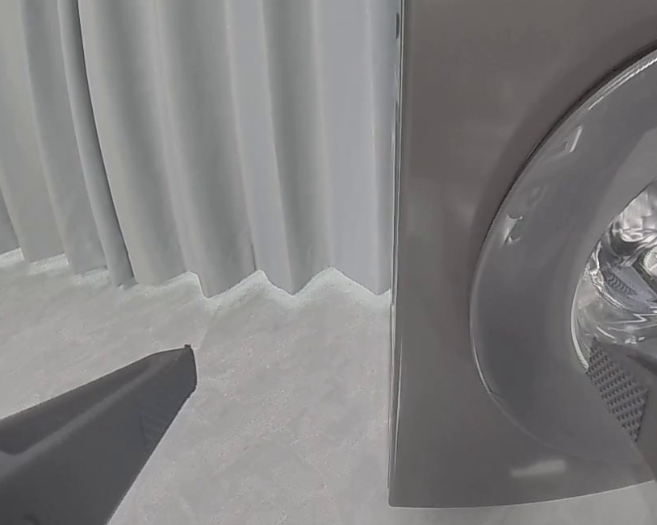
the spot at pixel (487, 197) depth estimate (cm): 30.6
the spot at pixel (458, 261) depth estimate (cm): 34.1
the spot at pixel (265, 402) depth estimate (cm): 81.5
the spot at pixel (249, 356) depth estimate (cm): 91.1
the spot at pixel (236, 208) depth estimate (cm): 98.3
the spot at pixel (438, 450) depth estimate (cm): 50.8
